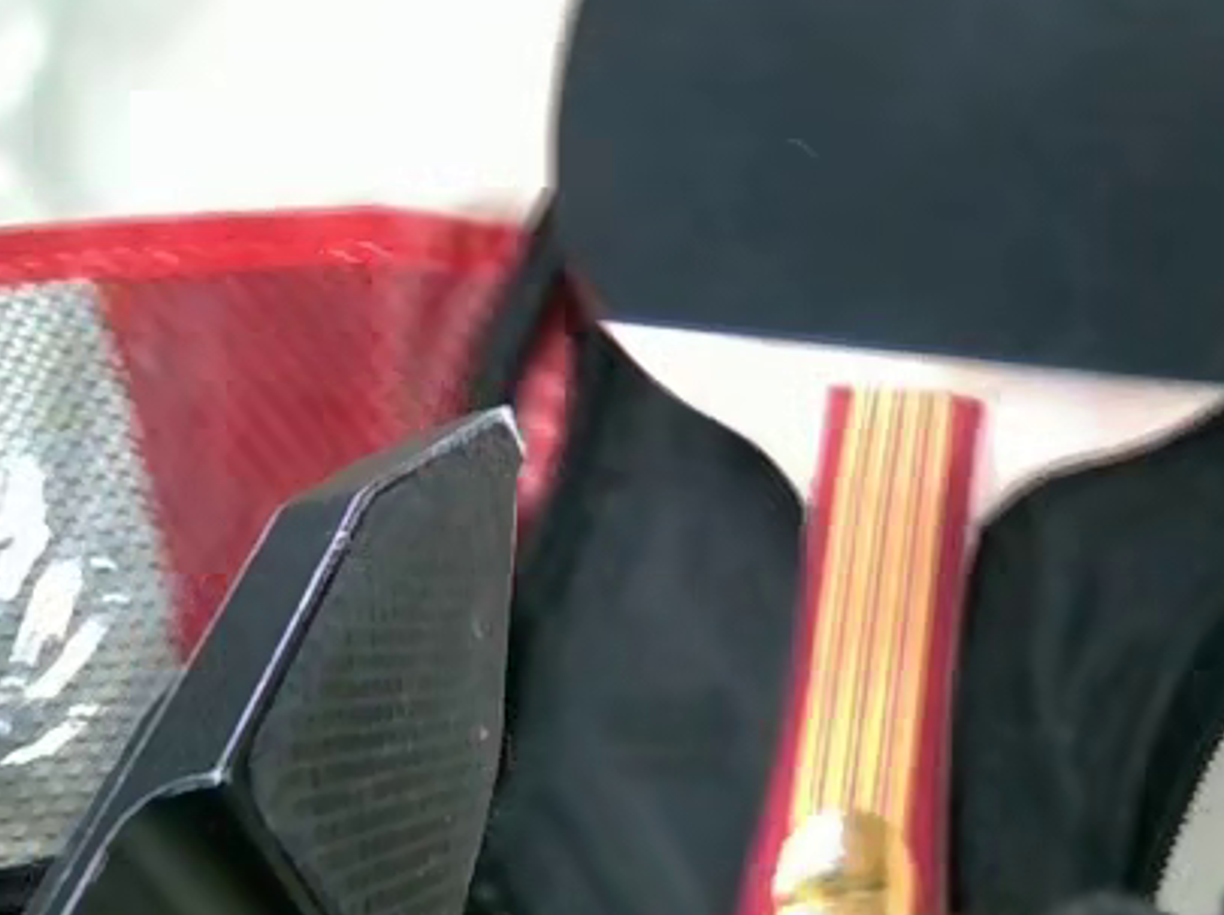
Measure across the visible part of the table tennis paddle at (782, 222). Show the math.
True size ≈ 12.8 cm
Edge pixels: (563, 89), (1149, 445)
Size in the image = √((1149 − 563)² + (445 − 89)²) = 686 px
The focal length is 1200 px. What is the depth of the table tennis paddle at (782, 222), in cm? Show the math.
Distance = focal length × true size ÷ size in the image = 1200 × 12.8 ÷ 686 = 22.4 cm
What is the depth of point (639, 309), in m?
0.219
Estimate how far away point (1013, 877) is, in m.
0.177
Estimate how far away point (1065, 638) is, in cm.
18.9
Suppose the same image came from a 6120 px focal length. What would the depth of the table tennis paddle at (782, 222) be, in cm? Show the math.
Distance = focal length × true size ÷ size in the image = 6120 × 12.8 ÷ 686 = 114.2 cm
